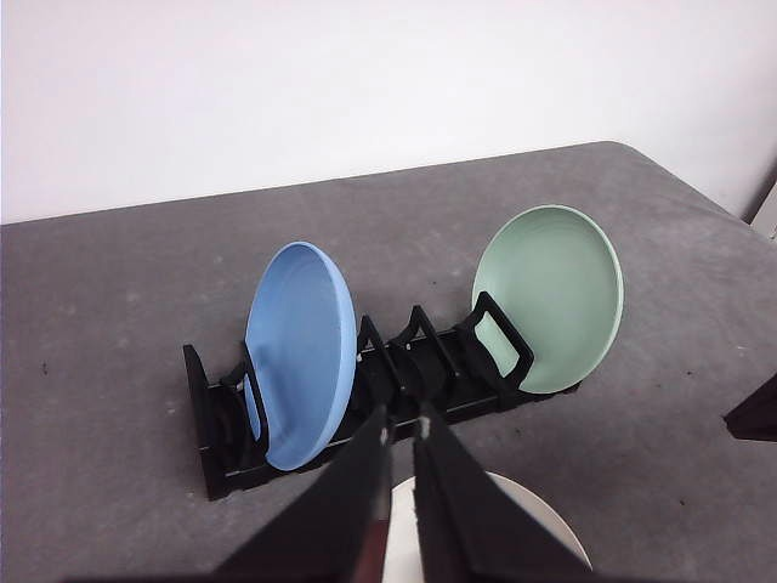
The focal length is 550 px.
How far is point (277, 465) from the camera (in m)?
0.479
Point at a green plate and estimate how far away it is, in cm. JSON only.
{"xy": [549, 267], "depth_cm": 60.8}
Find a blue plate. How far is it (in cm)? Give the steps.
Location: (300, 333)
Edges: (300, 242), (300, 465)
Size in pixels = 465 - 242 = 223 px
True size: about 19.3 cm
Distance = focal length * true size / size in pixels = 550 * 19.3 / 223 = 47.6 cm
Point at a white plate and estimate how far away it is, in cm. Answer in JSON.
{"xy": [403, 553], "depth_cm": 46.5}
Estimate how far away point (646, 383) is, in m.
0.653
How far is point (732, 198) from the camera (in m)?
1.486
